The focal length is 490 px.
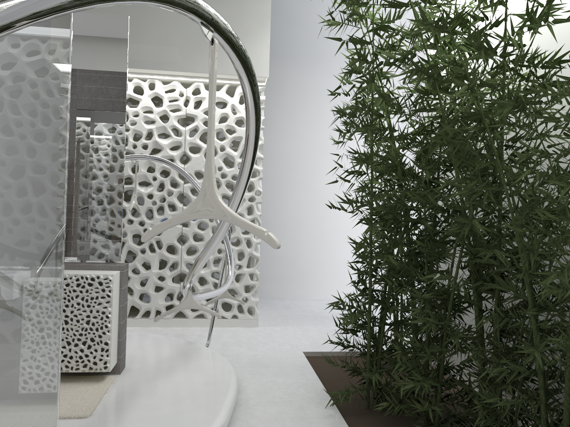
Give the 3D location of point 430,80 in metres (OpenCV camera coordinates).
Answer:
(0.87, -0.80, 2.96)

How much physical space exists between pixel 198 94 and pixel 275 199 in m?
2.47

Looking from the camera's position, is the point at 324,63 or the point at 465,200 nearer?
the point at 465,200

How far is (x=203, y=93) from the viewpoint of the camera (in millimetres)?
6274

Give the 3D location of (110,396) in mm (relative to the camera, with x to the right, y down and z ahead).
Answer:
(-1193, 1250, 3374)

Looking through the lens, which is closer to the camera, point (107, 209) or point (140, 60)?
point (107, 209)

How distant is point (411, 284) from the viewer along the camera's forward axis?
3848 millimetres

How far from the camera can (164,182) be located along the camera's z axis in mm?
6208

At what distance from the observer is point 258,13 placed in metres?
5.97

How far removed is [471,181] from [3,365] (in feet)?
8.62

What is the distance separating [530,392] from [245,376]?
2472mm

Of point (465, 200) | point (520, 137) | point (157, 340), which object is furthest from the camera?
point (157, 340)

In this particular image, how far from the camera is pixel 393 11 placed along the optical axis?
8.98m

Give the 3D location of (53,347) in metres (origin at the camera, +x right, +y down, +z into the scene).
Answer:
(-1.05, 0.61, 2.24)

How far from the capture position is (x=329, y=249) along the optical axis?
28.8 feet

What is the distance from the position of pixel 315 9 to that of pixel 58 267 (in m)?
7.76

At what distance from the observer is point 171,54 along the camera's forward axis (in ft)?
19.1

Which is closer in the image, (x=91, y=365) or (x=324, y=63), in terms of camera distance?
(x=91, y=365)

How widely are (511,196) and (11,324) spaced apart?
2569mm

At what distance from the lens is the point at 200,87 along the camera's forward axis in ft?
20.7

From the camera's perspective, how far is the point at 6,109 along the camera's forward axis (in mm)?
1676

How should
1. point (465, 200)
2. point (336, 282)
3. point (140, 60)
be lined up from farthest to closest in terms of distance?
point (336, 282) → point (140, 60) → point (465, 200)

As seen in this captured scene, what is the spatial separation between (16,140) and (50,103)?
0.40 meters
